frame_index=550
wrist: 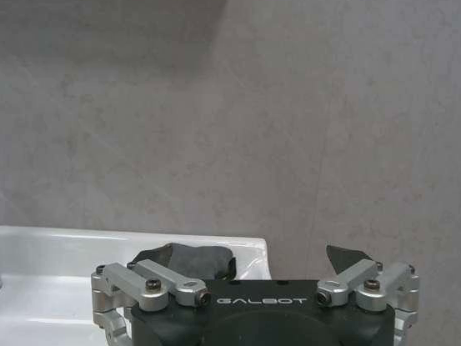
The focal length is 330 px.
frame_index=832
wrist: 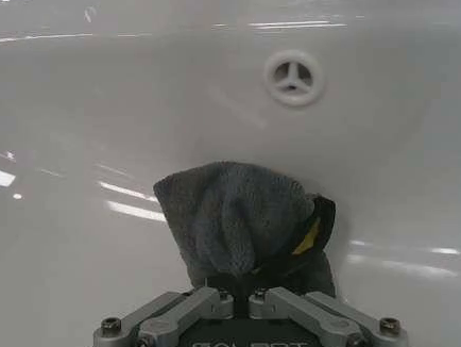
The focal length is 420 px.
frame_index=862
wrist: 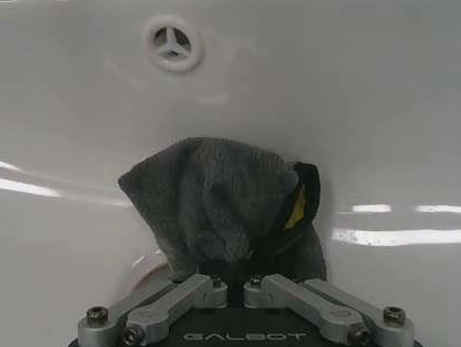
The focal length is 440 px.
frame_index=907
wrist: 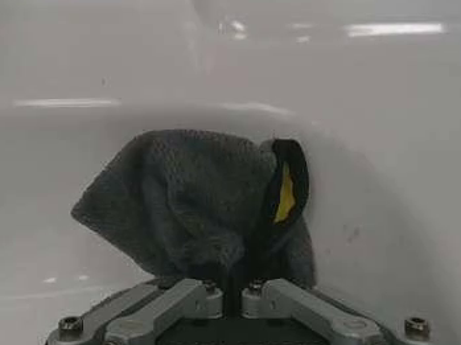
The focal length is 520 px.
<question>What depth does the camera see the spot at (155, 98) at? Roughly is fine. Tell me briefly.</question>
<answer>23 centimeters, roughly.</answer>
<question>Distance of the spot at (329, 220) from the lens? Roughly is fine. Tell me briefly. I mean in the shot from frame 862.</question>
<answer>Estimated at 22 centimeters.</answer>
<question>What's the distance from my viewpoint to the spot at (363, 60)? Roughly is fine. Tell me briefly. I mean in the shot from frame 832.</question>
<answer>About 18 centimeters.</answer>
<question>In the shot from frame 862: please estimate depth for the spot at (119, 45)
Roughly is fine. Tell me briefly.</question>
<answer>Maybe 21 centimeters.</answer>
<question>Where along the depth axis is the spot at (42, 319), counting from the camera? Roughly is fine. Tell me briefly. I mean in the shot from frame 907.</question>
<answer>Maybe 27 centimeters.</answer>
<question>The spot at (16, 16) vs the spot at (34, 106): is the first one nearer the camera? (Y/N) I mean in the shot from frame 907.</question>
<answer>N</answer>
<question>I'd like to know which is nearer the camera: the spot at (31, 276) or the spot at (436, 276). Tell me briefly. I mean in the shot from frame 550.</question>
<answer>The spot at (31, 276) is closer.</answer>
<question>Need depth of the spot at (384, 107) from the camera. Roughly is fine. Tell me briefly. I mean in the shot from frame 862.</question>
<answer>19 centimeters from the camera.</answer>
